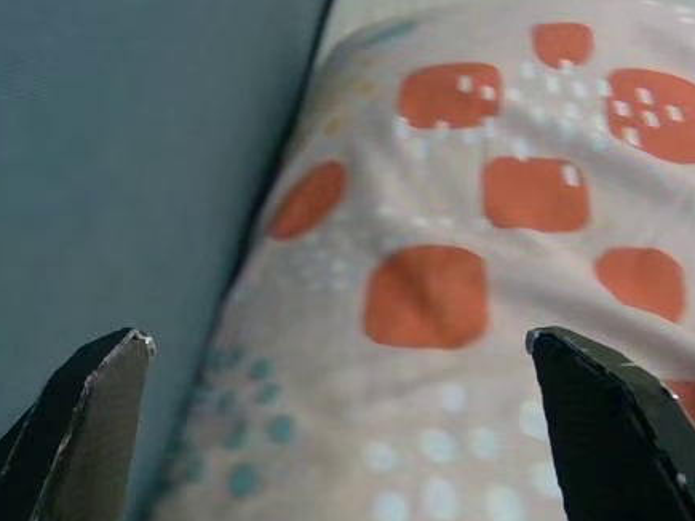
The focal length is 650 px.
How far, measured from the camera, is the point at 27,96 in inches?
6.47

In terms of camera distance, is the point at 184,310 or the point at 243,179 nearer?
the point at 184,310

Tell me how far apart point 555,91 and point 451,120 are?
6.4 centimetres

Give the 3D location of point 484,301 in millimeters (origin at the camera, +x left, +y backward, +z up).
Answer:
(-60, -294, -18)

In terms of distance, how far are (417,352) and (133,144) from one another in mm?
142

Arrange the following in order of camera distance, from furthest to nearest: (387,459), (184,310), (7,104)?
(184,310)
(387,459)
(7,104)

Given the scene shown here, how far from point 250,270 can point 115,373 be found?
0.909 feet

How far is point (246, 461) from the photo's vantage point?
26.2 cm

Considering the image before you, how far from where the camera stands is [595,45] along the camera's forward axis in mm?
424

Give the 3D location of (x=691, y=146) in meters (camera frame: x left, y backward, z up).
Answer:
(-0.178, -0.356, 0.059)

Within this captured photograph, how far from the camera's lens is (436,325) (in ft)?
0.94

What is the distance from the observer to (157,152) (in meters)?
0.26

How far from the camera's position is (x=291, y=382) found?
284 mm

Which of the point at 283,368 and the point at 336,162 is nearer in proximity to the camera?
the point at 283,368

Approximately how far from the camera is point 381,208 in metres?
0.34

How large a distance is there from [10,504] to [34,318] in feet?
0.41

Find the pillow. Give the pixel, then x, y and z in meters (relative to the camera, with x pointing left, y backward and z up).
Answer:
(512, 374), at (-0.066, -0.269, -0.046)

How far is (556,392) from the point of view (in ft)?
0.34
